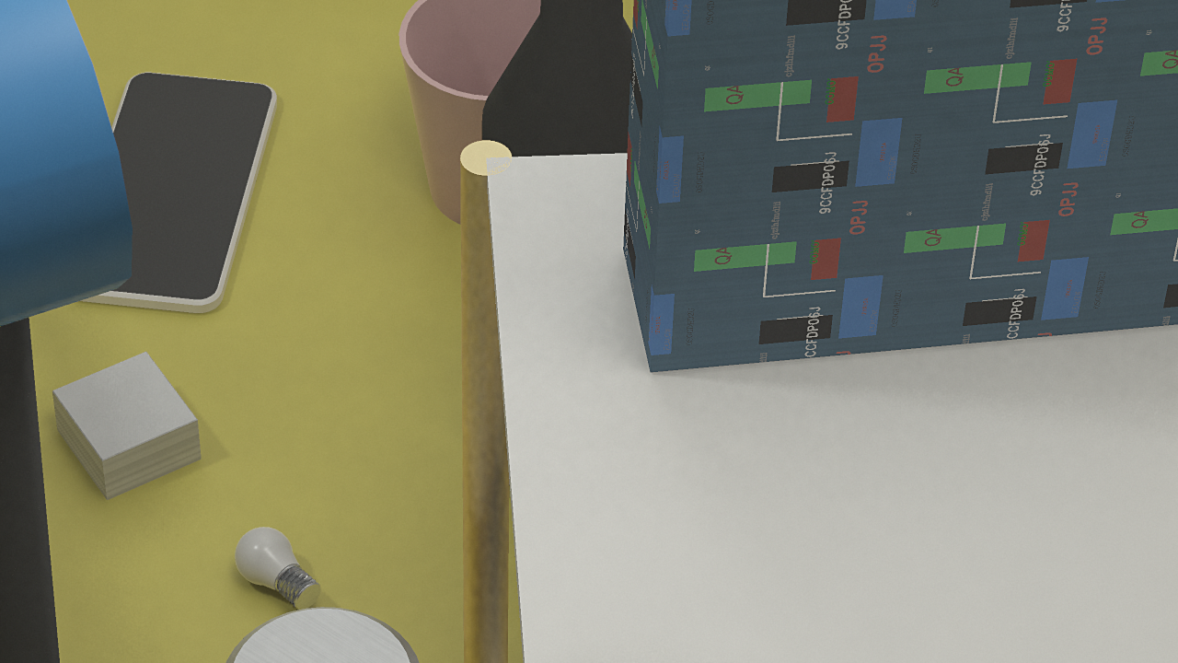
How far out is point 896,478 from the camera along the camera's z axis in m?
1.019

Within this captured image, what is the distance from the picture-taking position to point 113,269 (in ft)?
2.588

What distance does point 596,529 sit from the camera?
1.002 meters

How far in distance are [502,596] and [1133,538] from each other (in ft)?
1.101

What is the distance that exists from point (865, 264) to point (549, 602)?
0.483ft

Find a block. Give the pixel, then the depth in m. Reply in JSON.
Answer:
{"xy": [127, 425], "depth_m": 1.401}

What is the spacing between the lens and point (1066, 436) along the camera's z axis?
103.3 cm

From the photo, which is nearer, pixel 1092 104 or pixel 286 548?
pixel 1092 104

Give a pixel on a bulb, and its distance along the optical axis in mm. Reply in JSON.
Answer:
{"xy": [275, 566], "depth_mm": 1357}

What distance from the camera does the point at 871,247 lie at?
1.021 m

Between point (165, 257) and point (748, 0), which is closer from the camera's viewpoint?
point (748, 0)

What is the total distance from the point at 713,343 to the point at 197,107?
582 mm

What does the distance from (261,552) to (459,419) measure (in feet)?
0.413

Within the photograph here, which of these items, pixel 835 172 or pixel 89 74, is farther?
pixel 835 172

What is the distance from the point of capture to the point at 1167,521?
1.009 metres

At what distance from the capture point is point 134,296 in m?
1.480

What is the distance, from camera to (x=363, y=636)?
1.216 metres

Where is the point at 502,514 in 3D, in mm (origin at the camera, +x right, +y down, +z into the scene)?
(-32, 68, 1238)

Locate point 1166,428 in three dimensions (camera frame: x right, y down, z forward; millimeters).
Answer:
(181, 30, 1036)
